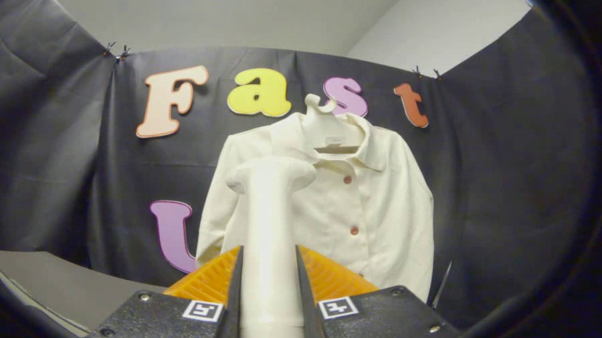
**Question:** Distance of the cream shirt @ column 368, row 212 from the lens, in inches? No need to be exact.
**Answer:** About 14 inches

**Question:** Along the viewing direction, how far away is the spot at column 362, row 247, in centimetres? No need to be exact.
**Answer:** About 33 centimetres

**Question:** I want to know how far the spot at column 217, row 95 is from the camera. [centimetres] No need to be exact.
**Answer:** About 72 centimetres

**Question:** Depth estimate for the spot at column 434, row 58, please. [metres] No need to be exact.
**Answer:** About 1.21 metres

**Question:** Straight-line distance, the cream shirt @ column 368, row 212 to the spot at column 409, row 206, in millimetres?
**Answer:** About 101 millimetres

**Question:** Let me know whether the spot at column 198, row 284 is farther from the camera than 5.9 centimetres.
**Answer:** Yes

